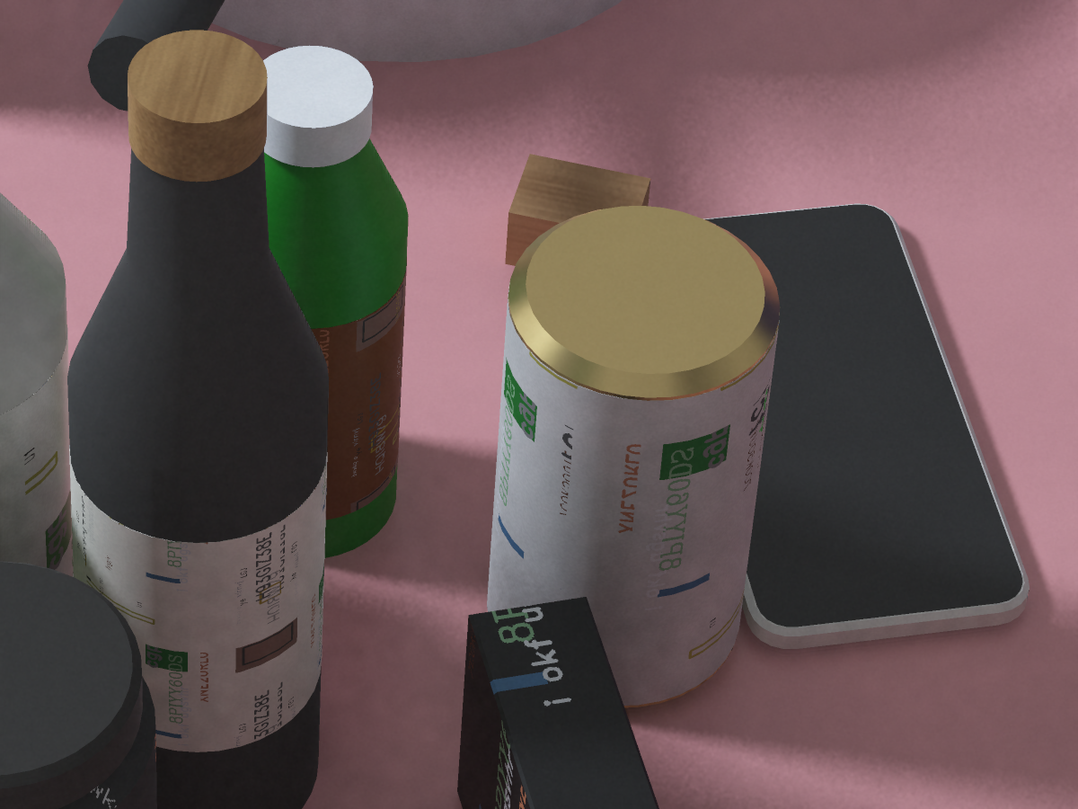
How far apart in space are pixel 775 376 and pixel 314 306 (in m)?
0.166

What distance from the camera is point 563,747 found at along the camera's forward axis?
3.378ft

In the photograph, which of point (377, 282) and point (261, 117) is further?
point (377, 282)

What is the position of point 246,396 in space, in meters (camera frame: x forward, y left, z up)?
(0.985, 0.066, 0.002)

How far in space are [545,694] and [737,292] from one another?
0.356 ft

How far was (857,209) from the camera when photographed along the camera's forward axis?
1252mm

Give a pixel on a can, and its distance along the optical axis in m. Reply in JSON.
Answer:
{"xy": [635, 437], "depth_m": 1.052}

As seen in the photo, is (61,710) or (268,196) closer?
(61,710)

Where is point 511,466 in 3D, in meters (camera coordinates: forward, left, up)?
(1.087, 0.007, -0.015)

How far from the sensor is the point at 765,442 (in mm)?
1186

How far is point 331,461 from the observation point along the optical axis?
3.717ft

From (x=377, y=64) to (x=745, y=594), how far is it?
0.233 meters

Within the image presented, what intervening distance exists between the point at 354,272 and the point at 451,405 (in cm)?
11.9

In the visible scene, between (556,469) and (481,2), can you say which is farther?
(481,2)

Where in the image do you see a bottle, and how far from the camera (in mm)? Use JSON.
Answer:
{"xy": [207, 441], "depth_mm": 986}

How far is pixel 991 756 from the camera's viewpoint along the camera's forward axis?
112.4 cm

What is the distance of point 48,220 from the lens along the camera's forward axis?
124.3 centimetres

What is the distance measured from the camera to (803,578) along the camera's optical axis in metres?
1.152

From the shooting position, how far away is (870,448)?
1187mm
